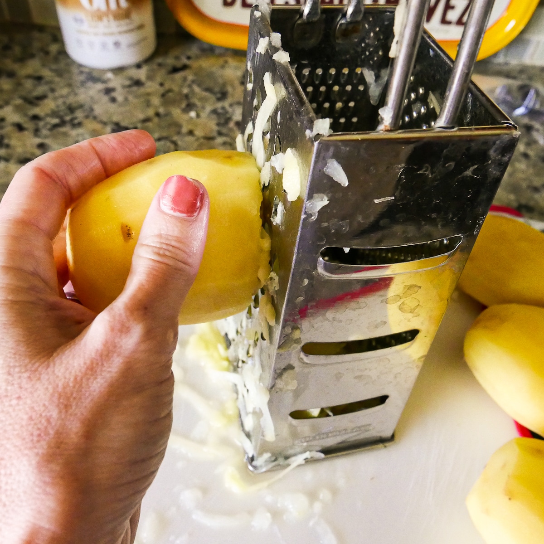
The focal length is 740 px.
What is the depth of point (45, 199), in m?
0.32
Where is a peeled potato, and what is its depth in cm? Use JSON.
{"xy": [125, 218], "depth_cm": 31.3}
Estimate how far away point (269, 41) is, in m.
0.32
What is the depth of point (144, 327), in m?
0.28
